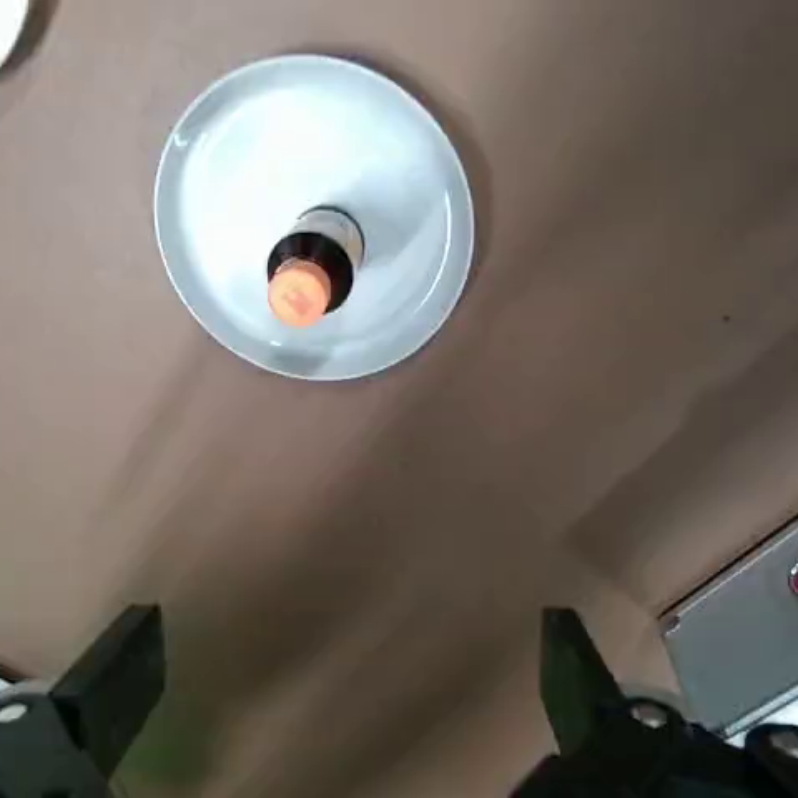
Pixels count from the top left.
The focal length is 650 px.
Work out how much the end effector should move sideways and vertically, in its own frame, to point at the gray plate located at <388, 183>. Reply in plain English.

The alignment correction needed for the gray plate located at <388, 183> in the end effector's frame is 0.3 centimetres right and 15.1 centimetres up.

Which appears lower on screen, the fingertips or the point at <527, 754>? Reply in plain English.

The point at <527, 754> is lower in the photo.

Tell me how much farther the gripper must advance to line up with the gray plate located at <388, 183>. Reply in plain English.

The gripper's remaining advance to be level with the gray plate located at <388, 183> is 23.2 centimetres.

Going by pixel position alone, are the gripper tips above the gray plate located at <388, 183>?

No.

